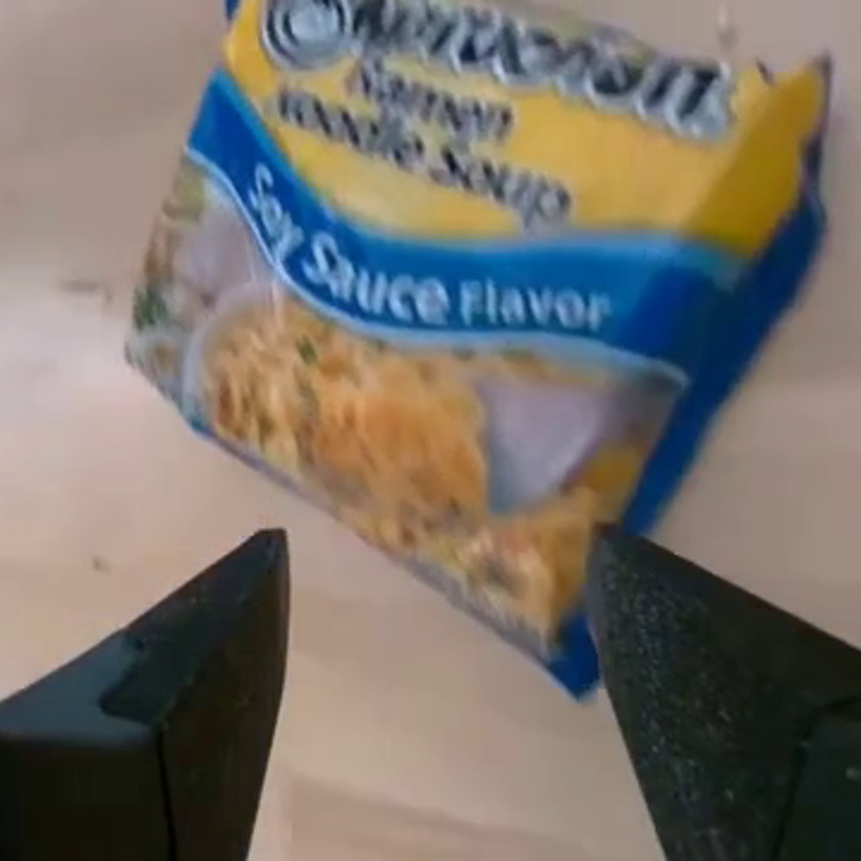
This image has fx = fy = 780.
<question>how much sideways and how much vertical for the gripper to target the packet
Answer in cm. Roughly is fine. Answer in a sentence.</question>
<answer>Shift 1 cm right and 4 cm up.</answer>
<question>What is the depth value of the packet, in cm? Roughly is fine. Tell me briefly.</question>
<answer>Close to 13 cm.</answer>
